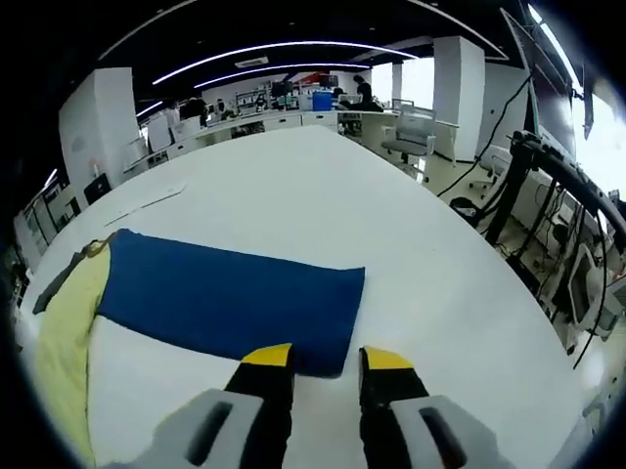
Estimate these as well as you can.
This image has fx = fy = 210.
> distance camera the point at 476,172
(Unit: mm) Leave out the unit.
2599
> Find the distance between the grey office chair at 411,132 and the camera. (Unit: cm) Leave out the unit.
195.8
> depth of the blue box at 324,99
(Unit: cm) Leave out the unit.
191.1
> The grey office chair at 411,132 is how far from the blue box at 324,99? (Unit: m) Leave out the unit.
1.078
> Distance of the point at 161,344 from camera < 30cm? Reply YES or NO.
YES
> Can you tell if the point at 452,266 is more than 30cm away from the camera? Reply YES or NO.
NO
